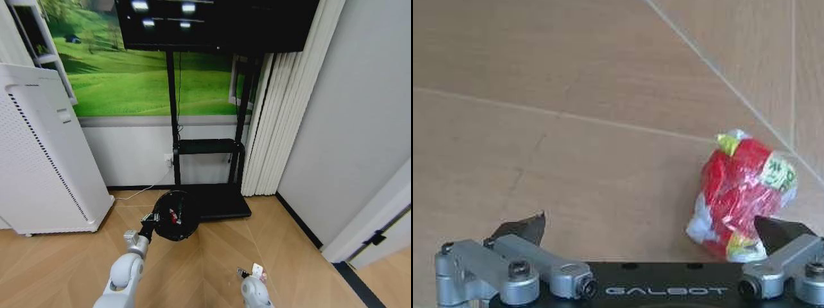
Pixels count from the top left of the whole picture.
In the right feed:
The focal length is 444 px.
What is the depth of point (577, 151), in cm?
29.9
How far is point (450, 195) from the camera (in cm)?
28.1
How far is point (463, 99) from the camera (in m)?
0.320
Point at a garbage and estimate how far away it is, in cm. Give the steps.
Pixel: (740, 193)
Edge pixels: (711, 251), (767, 147)
Span in the image = √((767 − 711)² + (251 − 147)²) = 118 px
Actual span ≈ 6.5 cm
Depth = focal length × actual span / span in the image = 444 × 6.5 / 118 = 24.5 cm
